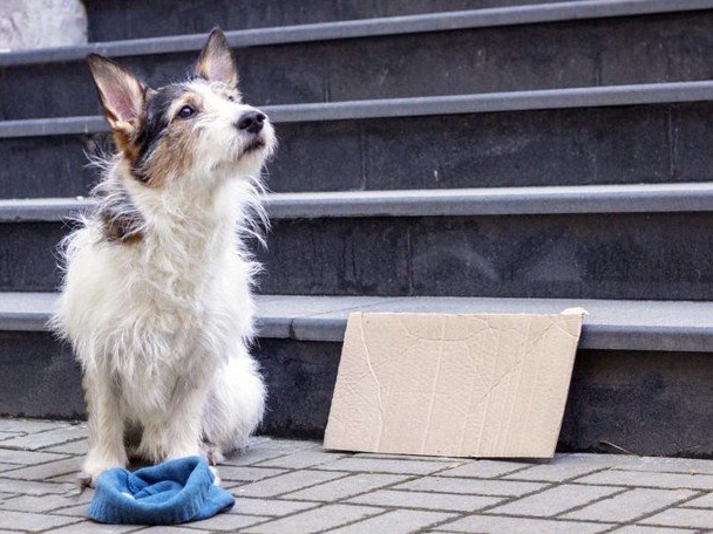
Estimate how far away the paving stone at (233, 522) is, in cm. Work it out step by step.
Edges: (185, 524), (271, 518)
Physical size: about 22.9 cm
Apparent size = sqrt((271 - 185)^2 + (524 - 518)^2) = 86 px
Focal length: about 1390 px
Distance = focal length * physical size / apparent size = 1390 * 22.9 / 86 = 370.1 cm
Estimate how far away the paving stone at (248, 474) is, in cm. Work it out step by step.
Edges: (220, 478), (288, 469)
Physical size: about 21.1 cm
Apparent size = sqrt((288 - 220)^2 + (478 - 469)^2) = 69 px
Distance = focal length * physical size / apparent size = 1390 * 21.1 / 69 = 425.1 cm
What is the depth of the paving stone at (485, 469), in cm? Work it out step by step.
Edges: (439, 473), (530, 465)
Physical size: about 27.1 cm
Apparent size = sqrt((530 - 439)^2 + (473 - 465)^2) = 91 px
Distance = focal length * physical size / apparent size = 1390 * 27.1 / 91 = 413.9 cm
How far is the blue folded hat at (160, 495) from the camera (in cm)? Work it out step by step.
Edges: (87, 517), (231, 494)
Physical size: about 39.6 cm
Apparent size = sqrt((231 - 87)^2 + (517 - 494)^2) = 146 px
Distance = focal length * physical size / apparent size = 1390 * 39.6 / 146 = 377.0 cm
